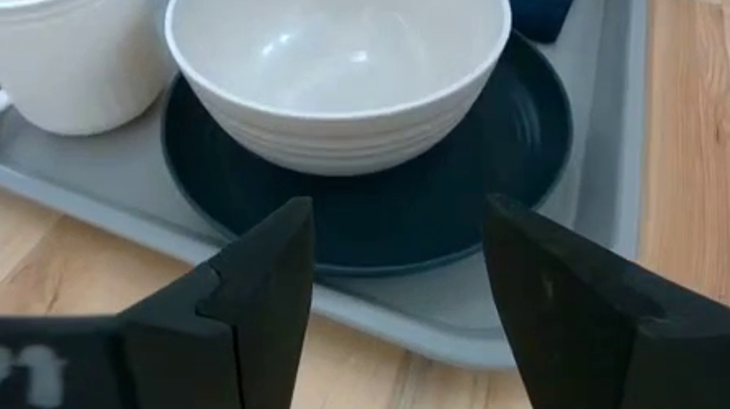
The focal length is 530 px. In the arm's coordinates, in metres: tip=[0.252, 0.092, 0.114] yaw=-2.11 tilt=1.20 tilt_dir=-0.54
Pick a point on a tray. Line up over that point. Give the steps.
Tray: pixel (95, 177)
Where the gripper would land: below the picture
Offset right in the picture: about -0.143 m
Offset up in the picture: about 0.115 m
Picture right, in the arm's axes = (cos(yaw), sin(yaw)) = (cos(-2.11), sin(-2.11)) = (-0.513, -0.858)
Picture up, in the arm's axes = (-sin(yaw), cos(yaw)) = (0.858, -0.513)
Move = offset right * picture right + offset up * picture up = -0.143 * (-0.513, -0.858) + 0.115 * (0.858, -0.513) = (0.172, 0.064) m
Target = tip + move = (0.252, 0.092) + (0.172, 0.064) = (0.424, 0.156) m
Distance to move = sqrt(0.172^2 + 0.064^2) = 0.184 m
Lined up before moving (within 0.02 m)? 0.184 >= 0.02, so no
